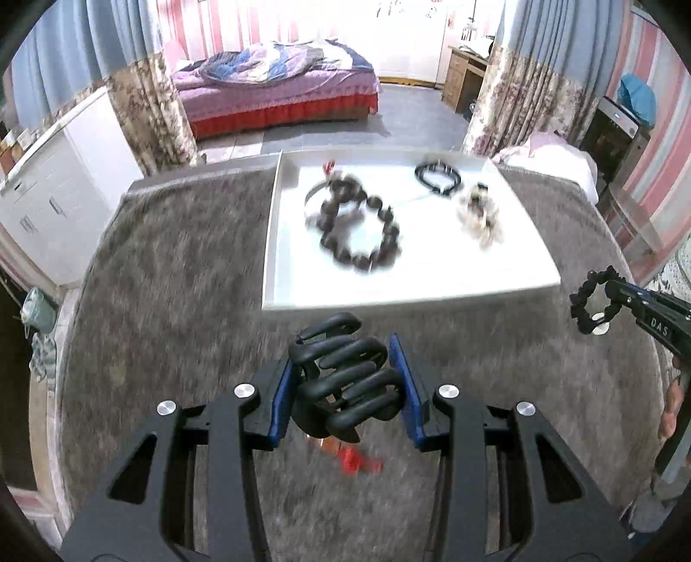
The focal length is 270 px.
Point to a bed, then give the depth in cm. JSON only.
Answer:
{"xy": [277, 90], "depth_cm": 159.5}

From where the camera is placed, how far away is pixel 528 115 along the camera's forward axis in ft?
3.900

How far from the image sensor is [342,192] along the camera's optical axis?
0.284 meters

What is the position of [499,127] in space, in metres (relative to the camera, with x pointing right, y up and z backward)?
(0.988, 0.952, -1.306)

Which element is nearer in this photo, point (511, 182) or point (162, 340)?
point (162, 340)

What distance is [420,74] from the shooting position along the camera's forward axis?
2.688m

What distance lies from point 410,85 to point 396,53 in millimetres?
502

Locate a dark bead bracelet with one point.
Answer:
[363,241]

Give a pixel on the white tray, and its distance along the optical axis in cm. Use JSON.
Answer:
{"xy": [432, 285], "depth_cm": 27.5}

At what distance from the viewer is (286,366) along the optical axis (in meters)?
0.089

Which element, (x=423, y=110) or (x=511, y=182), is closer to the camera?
(x=511, y=182)

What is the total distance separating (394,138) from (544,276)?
76.11 inches

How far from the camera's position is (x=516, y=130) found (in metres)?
1.309

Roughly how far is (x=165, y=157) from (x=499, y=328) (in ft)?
5.544

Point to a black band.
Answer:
(436,174)

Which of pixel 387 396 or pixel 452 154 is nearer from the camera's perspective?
pixel 387 396

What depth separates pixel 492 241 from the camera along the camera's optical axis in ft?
1.029

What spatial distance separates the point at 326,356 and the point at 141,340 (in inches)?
9.84

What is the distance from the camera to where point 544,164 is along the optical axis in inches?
42.42

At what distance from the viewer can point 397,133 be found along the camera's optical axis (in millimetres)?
1934

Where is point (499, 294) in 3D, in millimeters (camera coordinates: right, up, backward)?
(159, -19, -243)
